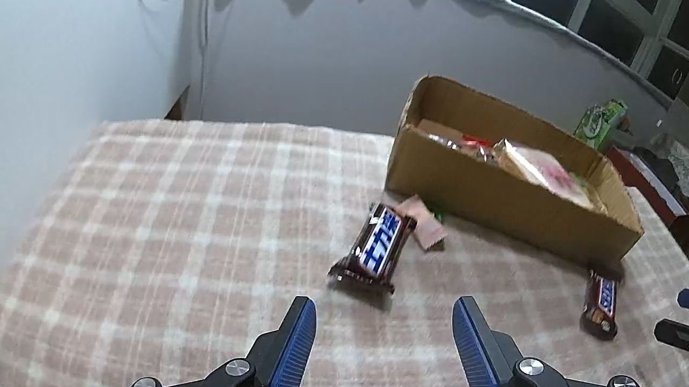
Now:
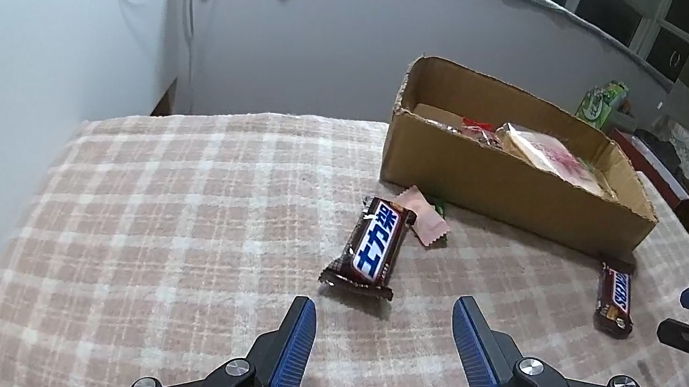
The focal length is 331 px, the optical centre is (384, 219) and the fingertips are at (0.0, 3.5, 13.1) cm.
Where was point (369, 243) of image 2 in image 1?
[374, 244]
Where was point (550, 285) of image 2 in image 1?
[539, 289]
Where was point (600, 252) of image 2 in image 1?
[590, 261]
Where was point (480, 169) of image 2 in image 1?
[477, 182]
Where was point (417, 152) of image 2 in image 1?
[419, 165]
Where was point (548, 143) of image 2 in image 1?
[542, 159]
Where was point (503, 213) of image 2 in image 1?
[497, 223]
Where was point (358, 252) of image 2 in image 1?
[364, 251]
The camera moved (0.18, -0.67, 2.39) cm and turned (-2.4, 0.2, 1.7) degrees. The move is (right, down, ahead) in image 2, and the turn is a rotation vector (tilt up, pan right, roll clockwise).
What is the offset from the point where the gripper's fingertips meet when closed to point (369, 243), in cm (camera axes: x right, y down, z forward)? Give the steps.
In image 1: (374, 244)
Lens distortion: small
With the camera's turn undone = (374, 244) rotated by (2.4, -0.2, -1.7) degrees = (373, 230)
Parallax in y = 230 - 243 = -13 px
Pixels from centre = 230 - 219 = 11 px
Depth = (focal length · move down - pixels from centre · move ahead) / parallax = (331 · (-0.67) - 11 · 2.39) / (-13) = (-221.77 - 26.29) / (-13) = -248.06 / (-13) = 19.1 cm
Right of the camera = (x - centre x) · depth / focal length = (369 - 384) · 19.1 / 331 = -0.9 cm
Down from the camera = (y - centre y) · depth / focal length = (243 - 219) · 19.1 / 331 = 1.4 cm
From the fingertips = (right, down, depth) - fingertips = (-0.9, 1.4, 19.1) - (0.0, 3.5, 13.1) = (-0.9, -2.1, 6.0) cm
Would closing now pinch that exact spot? no
